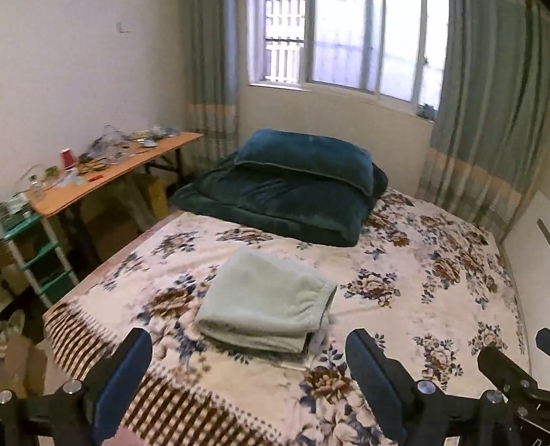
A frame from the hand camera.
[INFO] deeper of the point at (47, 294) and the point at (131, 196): The point at (131, 196)
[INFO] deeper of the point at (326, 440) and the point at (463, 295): The point at (463, 295)
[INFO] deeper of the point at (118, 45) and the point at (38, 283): The point at (118, 45)
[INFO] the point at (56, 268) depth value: 105.5cm
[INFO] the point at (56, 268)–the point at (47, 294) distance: 15.5cm
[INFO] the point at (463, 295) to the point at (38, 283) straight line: 203.1cm
